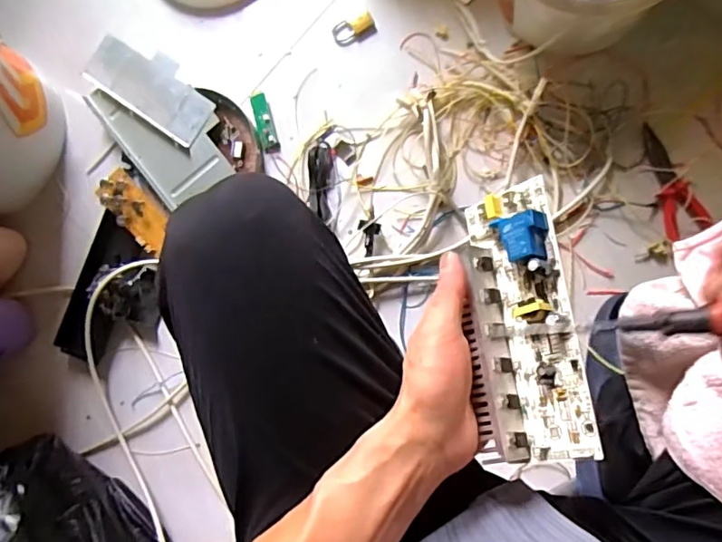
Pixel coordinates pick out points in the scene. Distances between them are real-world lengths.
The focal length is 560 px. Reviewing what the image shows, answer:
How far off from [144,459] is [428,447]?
0.60m

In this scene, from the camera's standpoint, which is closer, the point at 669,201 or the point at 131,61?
the point at 669,201

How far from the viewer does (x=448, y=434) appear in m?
0.35

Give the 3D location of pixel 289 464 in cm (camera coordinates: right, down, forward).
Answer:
(-4.8, 13.1, 37.7)

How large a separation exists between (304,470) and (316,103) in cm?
55.6

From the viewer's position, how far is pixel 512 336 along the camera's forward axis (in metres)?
0.40

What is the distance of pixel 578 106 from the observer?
71.9 centimetres

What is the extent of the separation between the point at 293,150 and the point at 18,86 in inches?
14.94

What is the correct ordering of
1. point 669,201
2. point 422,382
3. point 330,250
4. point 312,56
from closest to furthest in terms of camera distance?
point 422,382 → point 330,250 → point 669,201 → point 312,56

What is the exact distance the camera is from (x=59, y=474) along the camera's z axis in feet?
2.37

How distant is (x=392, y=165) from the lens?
774 mm

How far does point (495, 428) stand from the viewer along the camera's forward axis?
36.8 cm

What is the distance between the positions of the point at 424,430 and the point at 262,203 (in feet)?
0.61

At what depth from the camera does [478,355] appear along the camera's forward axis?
383 millimetres

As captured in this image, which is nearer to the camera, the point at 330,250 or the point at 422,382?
the point at 422,382

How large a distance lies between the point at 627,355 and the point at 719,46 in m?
0.48

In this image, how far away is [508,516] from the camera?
382 millimetres

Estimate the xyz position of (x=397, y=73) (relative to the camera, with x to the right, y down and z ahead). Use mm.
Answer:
(51, -275, 780)

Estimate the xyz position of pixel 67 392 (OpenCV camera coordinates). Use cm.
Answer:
(-42.6, 17.7, 81.2)

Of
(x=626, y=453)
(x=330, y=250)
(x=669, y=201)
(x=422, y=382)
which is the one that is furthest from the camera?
(x=669, y=201)

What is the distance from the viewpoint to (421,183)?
762mm

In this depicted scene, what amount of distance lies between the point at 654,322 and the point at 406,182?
1.666ft

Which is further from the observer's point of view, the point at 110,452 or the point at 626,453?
the point at 110,452
